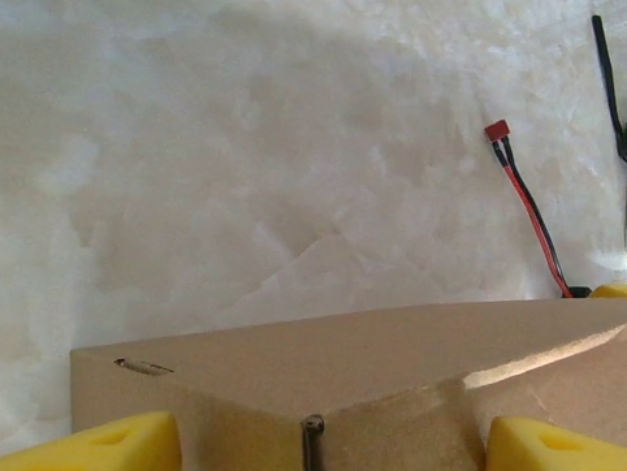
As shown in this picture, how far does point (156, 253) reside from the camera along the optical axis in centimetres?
21.0

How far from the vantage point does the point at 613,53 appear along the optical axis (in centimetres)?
47.8

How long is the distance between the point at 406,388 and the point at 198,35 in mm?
196

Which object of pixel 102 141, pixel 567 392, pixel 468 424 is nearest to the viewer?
pixel 468 424

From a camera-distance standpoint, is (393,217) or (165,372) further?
(393,217)

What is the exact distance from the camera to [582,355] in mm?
114

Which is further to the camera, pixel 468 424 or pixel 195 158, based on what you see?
pixel 195 158

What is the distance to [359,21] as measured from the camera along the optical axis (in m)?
0.287

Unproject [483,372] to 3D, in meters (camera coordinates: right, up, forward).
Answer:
(0.031, -0.025, 0.093)

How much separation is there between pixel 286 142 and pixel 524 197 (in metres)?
0.193

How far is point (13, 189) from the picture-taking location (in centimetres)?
18.2

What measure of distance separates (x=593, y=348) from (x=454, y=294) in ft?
0.658

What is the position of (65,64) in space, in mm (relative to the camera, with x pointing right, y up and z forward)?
(-93, 64, 196)

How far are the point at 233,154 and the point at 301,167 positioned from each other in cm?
3.7

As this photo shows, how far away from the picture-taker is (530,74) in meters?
0.388

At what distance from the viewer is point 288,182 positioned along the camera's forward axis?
0.822ft

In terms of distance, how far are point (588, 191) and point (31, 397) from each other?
0.428 meters

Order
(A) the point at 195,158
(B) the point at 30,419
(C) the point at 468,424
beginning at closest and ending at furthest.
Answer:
1. (C) the point at 468,424
2. (B) the point at 30,419
3. (A) the point at 195,158

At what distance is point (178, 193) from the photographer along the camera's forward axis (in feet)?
0.715

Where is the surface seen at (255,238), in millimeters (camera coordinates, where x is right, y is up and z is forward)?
(-27, -2, 238)

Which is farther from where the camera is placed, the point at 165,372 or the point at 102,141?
the point at 102,141

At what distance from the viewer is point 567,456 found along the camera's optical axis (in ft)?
0.236

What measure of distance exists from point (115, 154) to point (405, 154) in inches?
6.46
